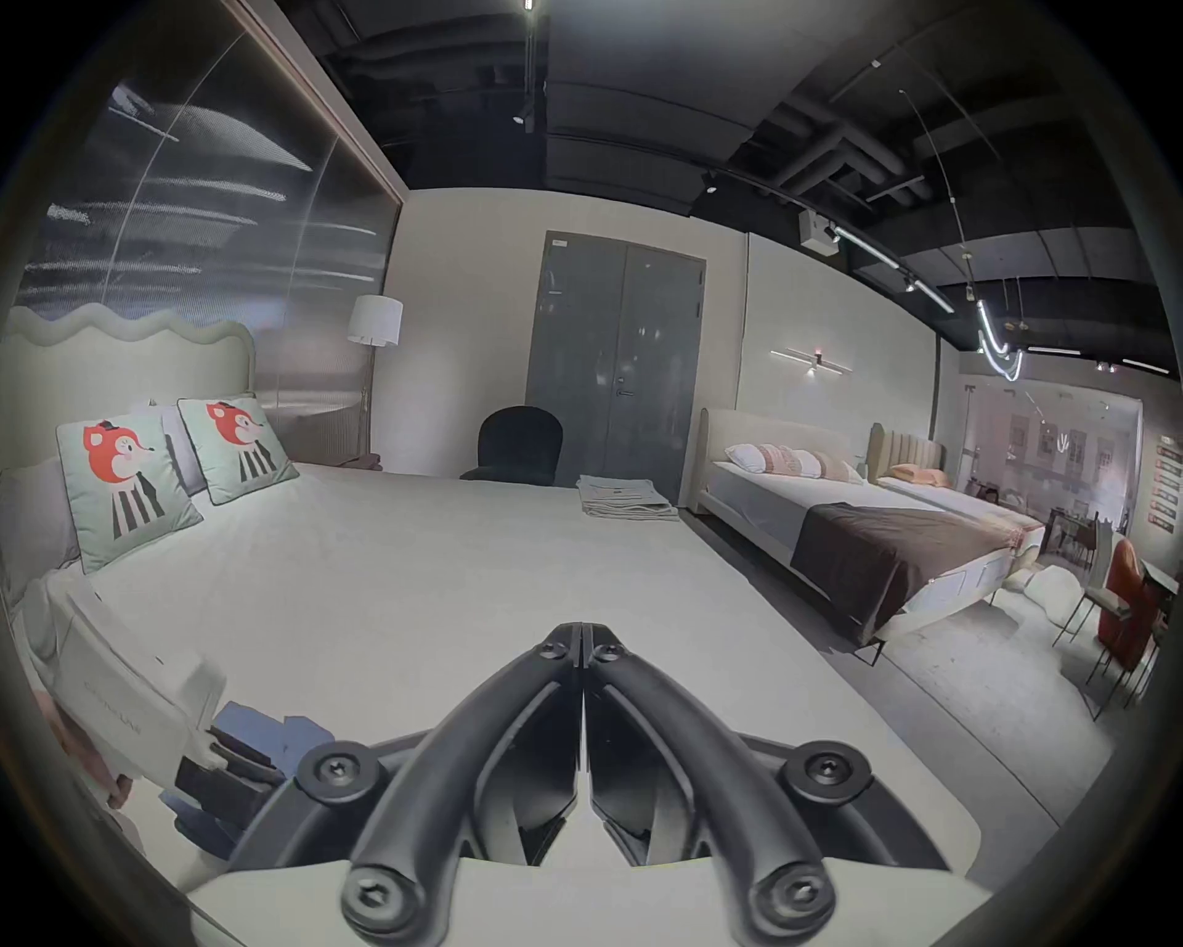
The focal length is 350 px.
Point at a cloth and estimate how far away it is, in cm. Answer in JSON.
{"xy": [610, 498], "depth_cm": 114.7}
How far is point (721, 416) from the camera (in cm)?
283.0
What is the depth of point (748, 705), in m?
0.359
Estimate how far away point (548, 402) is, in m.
2.799
